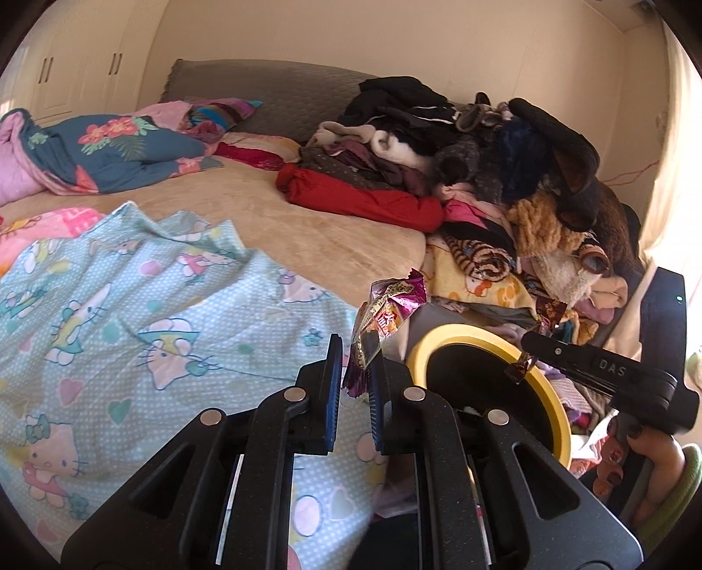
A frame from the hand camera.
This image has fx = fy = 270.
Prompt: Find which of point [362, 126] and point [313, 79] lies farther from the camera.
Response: point [313, 79]

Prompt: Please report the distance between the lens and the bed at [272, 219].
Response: 60.2 cm

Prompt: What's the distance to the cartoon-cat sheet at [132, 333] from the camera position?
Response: 21.8 cm

